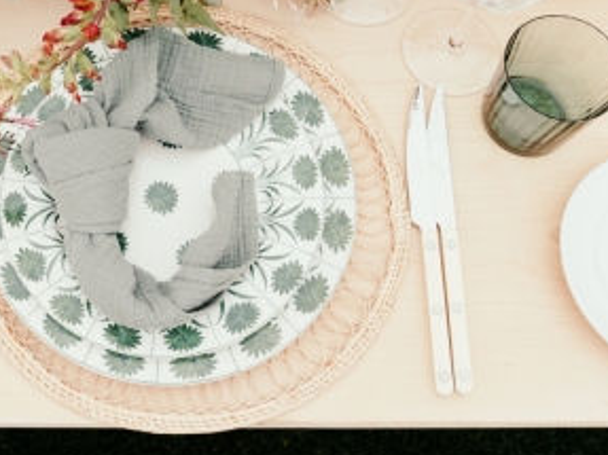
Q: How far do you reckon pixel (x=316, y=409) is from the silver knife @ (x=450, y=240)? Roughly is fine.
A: 155 mm
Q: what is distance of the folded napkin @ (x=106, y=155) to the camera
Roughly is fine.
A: 877 mm
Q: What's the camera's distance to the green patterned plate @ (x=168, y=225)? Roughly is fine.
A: 905 mm
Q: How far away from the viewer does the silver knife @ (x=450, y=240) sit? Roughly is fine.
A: 890 mm
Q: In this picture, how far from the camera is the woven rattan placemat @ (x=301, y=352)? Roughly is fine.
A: 867 mm
